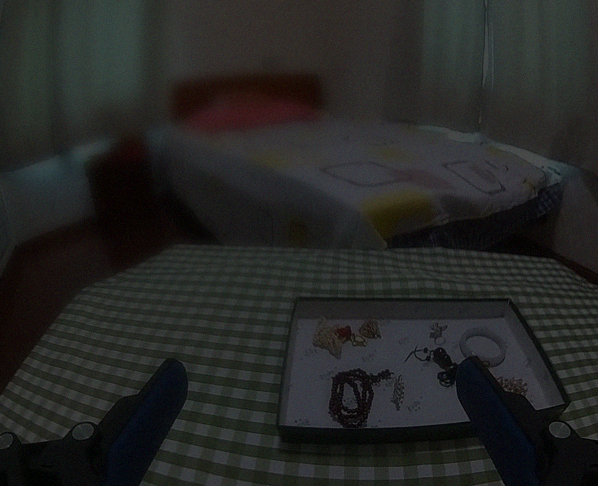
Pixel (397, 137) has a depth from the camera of 1585mm.
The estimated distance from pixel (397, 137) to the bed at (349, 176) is 883mm.
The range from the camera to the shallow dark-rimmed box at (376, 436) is 266mm.
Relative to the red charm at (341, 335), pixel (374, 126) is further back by 1573mm.
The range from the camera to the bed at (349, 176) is 872mm.
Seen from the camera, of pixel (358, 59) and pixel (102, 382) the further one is pixel (358, 59).
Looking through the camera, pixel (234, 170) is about 1151mm away.
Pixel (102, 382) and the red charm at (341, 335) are 332mm apart.
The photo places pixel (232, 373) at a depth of 371mm.
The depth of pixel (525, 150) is 1406mm.
